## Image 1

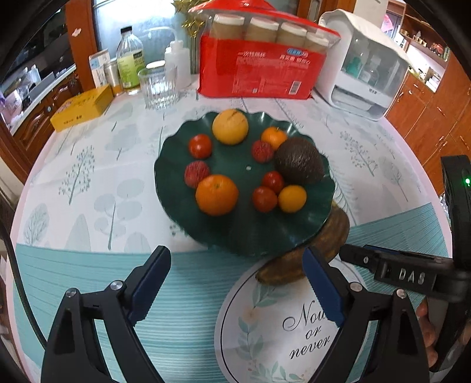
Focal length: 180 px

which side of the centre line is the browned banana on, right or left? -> Right.
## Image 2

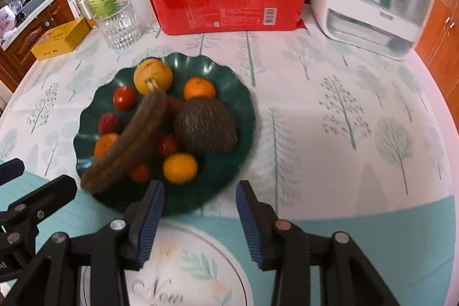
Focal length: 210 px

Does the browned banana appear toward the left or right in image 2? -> Left.
